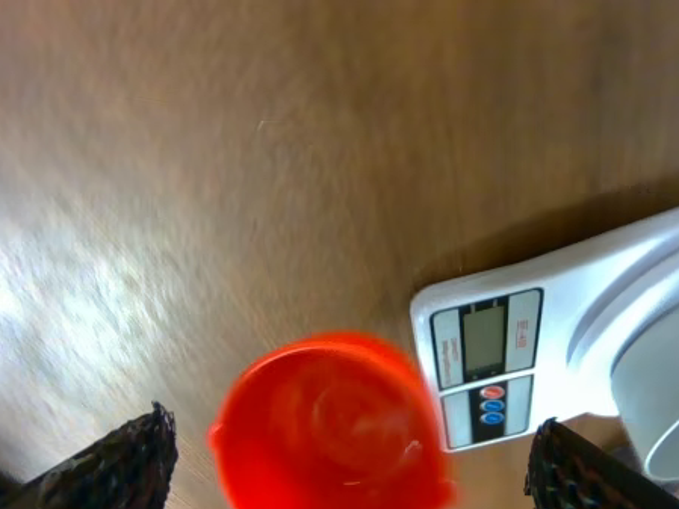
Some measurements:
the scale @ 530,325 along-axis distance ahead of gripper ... 0.14 m
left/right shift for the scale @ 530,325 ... Right by 0.09 m
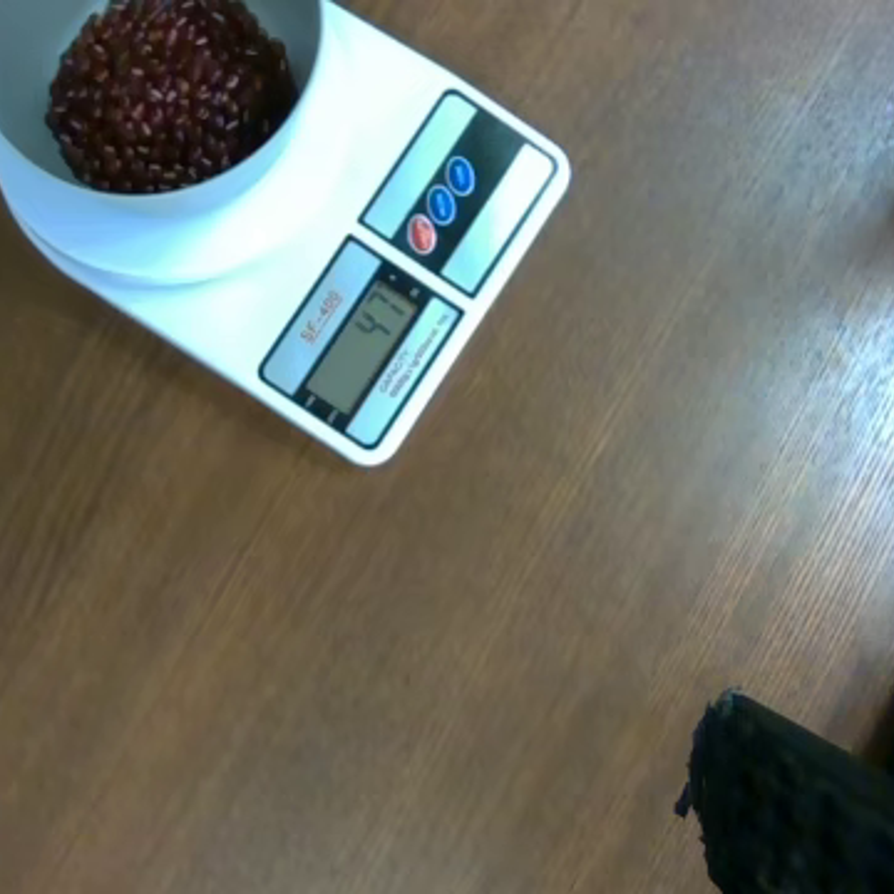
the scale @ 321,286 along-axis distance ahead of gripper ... 0.24 m
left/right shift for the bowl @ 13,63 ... Left by 0.11 m
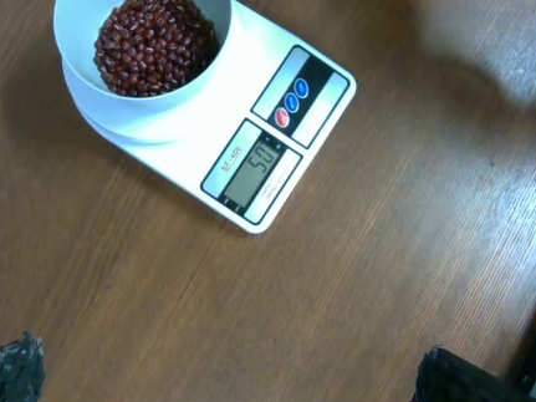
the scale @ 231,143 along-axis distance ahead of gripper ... 0.24 m
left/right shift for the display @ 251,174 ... Right by 0.01 m
